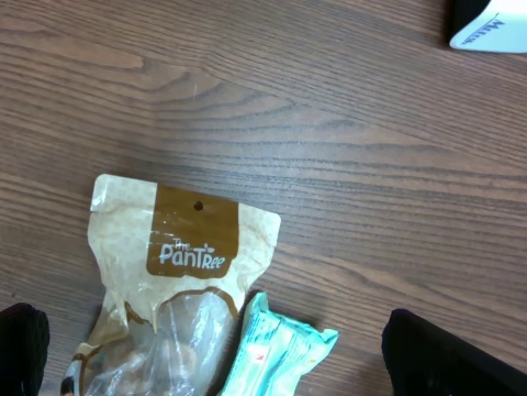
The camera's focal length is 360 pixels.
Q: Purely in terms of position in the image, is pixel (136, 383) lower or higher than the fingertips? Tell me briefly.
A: Pixel (136, 383) is lower in the image.
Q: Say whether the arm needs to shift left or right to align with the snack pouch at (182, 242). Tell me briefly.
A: Pretty sure it's left.
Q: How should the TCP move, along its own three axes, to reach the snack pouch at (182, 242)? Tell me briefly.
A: Shift 0.8 inches left, 2.6 inches down and 5.6 inches forward.
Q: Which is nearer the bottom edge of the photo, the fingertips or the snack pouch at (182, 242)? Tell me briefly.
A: The fingertips are nearer the bottom of the photo than the snack pouch at (182, 242).
